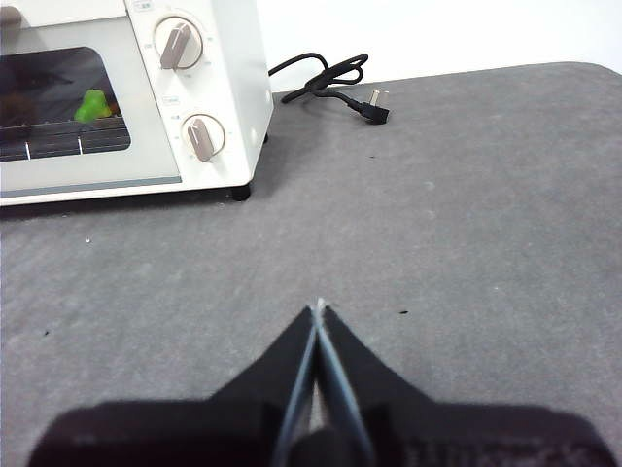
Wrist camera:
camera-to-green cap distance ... 38 centimeters
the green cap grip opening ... 3 centimeters
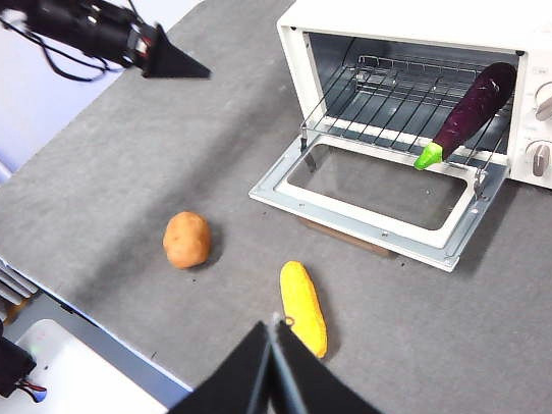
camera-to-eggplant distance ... 51 centimeters
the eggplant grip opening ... 4 centimeters
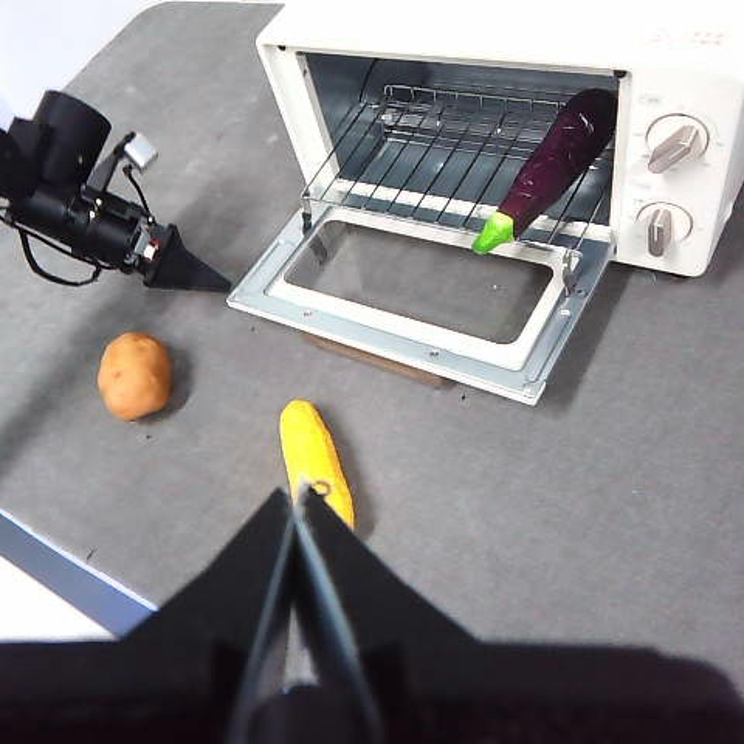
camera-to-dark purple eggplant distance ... 52 centimeters
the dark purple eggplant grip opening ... 4 centimeters
